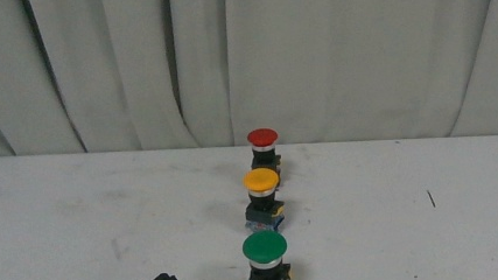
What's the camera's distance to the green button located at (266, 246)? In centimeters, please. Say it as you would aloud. forty centimetres
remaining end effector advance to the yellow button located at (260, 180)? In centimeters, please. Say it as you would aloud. thirty-four centimetres
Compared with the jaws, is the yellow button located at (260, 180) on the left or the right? left
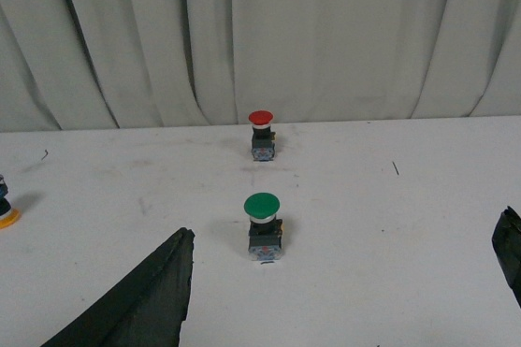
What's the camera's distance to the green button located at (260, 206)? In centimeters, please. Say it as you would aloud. forty centimetres
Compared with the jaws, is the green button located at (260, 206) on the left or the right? left
